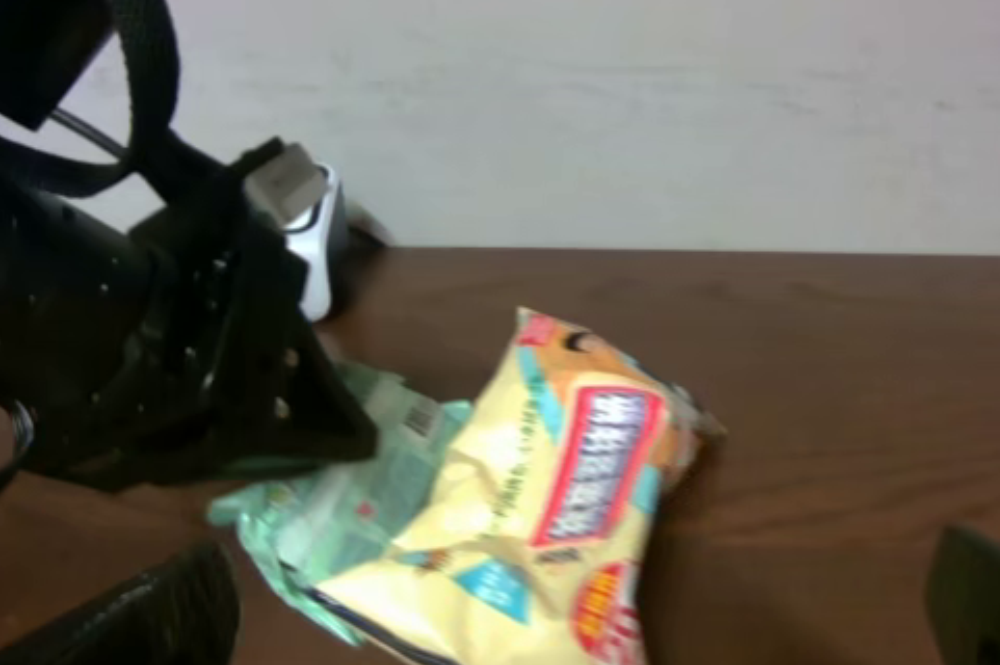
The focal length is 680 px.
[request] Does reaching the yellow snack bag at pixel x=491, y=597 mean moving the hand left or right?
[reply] left
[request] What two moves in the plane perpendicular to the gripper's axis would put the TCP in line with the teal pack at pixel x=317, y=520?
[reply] left by 0.10 meters / down by 0.10 meters
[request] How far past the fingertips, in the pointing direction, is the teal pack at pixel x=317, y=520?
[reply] approx. 0.14 meters
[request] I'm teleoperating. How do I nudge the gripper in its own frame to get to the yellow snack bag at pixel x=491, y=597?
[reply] left by 0.03 meters / down by 0.10 meters / forward by 0.10 meters
